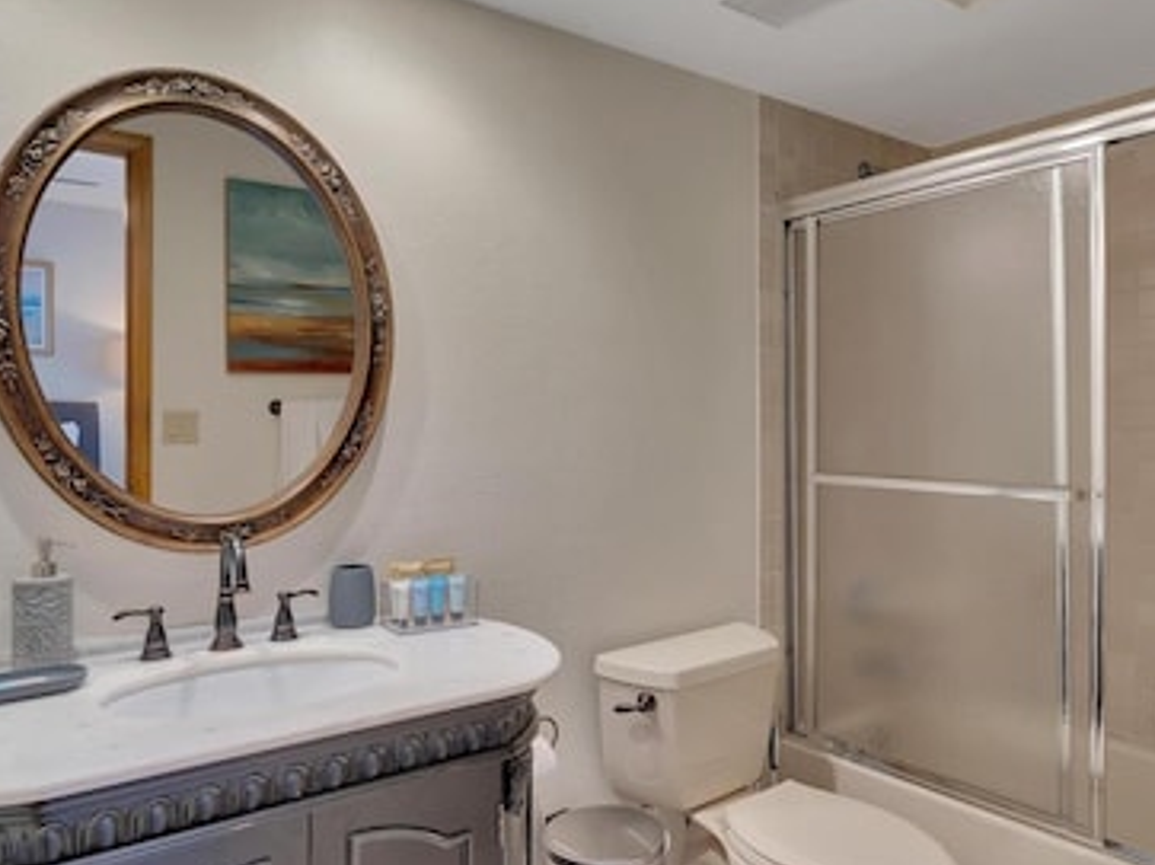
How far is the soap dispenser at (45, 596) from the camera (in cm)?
135.3
